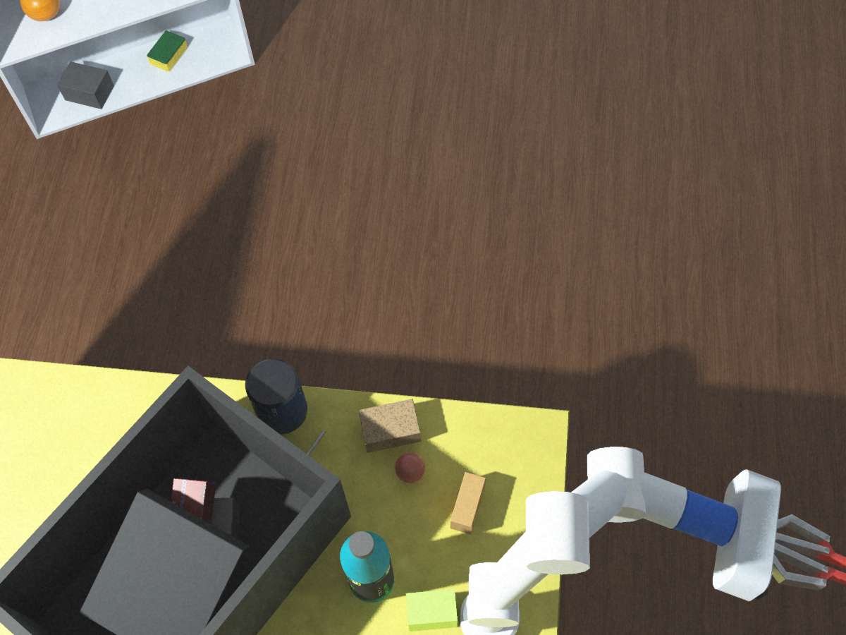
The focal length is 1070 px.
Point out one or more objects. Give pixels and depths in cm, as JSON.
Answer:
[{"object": "block", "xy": [431, 610], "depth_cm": 139.3}, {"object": "ball", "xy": [409, 468], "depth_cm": 148.5}]

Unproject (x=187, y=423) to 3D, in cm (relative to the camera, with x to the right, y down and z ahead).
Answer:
(-32.6, 14.7, 148.7)

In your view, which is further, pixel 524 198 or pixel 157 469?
pixel 524 198

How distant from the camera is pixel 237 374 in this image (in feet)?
7.686

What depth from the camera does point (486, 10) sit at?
2780 mm

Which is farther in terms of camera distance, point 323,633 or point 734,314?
point 734,314

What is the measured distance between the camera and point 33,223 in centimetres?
252.4

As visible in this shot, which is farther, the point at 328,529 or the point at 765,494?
the point at 328,529

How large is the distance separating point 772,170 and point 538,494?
1763mm

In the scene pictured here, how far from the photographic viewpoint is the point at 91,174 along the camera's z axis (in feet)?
8.468

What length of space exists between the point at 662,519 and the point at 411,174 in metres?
1.563

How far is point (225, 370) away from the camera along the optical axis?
2348mm

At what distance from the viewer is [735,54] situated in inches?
106.27

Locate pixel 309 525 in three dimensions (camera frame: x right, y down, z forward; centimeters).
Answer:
(-14.2, 26.1, 134.8)

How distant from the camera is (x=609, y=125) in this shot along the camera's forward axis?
261.2 centimetres

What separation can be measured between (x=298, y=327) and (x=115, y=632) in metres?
1.104

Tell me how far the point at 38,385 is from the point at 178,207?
1006mm

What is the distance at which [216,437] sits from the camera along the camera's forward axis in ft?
5.091
